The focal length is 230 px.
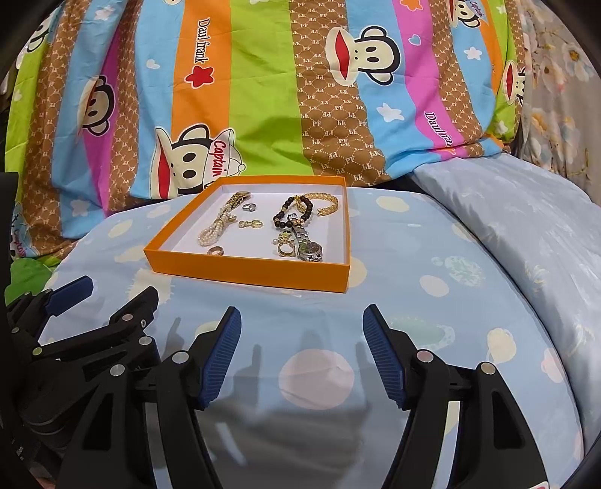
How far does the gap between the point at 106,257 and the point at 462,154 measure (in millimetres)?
723

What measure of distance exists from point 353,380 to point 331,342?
33mm

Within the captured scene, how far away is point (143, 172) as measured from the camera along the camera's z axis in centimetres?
41.1

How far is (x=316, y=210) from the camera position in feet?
1.02

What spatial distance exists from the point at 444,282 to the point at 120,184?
0.63m

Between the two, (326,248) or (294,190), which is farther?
(294,190)

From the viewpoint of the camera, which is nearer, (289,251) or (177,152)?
(289,251)

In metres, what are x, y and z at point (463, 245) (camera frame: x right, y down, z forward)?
(0.200, -0.009, 0.239)

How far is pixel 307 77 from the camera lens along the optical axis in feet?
1.31

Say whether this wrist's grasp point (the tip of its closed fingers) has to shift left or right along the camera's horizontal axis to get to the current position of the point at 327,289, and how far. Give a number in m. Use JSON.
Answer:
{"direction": "right", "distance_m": 0.020}

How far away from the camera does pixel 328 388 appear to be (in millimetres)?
130

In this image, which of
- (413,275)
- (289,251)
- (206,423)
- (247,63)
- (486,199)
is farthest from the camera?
(247,63)

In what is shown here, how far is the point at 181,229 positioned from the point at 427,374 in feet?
0.96

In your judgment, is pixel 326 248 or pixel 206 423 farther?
pixel 326 248

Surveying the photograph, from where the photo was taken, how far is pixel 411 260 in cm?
22.3

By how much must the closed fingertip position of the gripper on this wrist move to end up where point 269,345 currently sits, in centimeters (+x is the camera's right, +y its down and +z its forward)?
(-2.4, 2.9, 2.7)

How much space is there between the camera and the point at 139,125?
390mm

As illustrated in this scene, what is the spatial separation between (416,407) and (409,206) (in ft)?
1.06

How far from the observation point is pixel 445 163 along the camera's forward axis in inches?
15.03

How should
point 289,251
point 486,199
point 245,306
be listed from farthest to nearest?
point 486,199
point 289,251
point 245,306

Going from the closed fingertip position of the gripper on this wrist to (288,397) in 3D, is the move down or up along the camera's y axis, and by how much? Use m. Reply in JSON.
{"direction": "down", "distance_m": 0.054}

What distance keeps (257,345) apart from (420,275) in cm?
16.1

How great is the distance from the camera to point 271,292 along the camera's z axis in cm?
19.5

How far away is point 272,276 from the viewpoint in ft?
0.63

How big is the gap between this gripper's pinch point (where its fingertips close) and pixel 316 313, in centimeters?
5.0

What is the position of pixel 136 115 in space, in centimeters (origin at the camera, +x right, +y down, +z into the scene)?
(-40.0, -33.4, 38.2)

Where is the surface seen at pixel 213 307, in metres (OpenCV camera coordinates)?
(-0.075, 0.046, 0.184)
